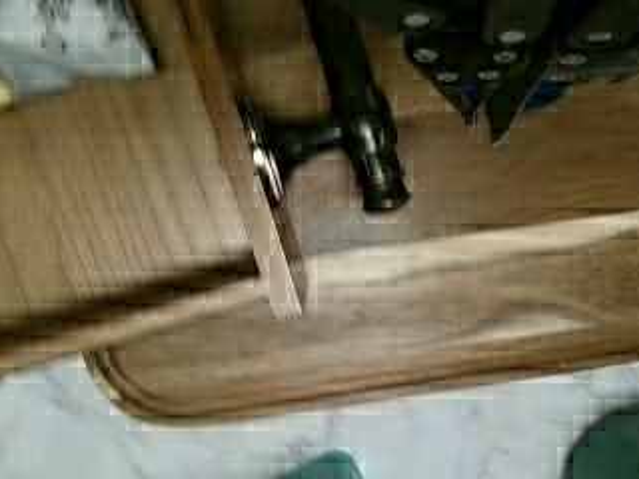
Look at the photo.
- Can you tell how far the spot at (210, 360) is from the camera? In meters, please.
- Roughly 0.361m
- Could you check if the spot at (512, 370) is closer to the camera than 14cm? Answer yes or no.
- No
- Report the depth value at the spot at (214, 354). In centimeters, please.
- Roughly 36.1cm
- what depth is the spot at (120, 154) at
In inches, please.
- Roughly 13.2in
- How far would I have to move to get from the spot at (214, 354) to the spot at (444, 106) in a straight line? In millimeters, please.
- Roughly 193mm
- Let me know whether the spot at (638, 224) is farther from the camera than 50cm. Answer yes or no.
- No
